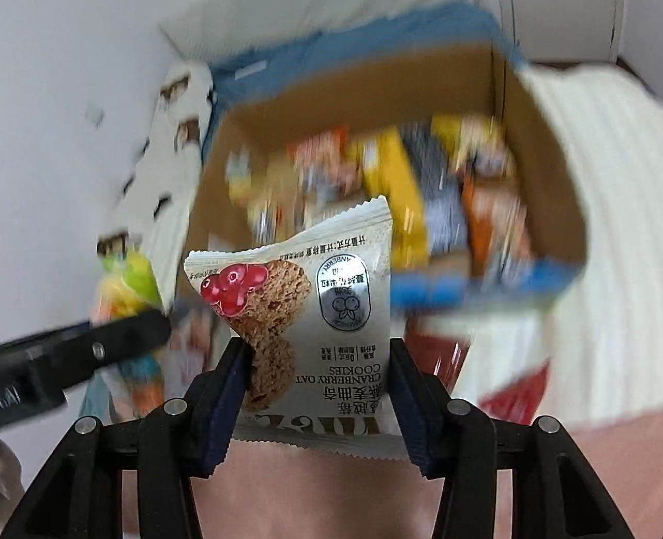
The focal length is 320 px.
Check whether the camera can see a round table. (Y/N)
N.
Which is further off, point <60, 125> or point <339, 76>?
Point <60, 125>.
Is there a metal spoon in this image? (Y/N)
N.
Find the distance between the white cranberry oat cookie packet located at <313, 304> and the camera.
About 9.8cm.
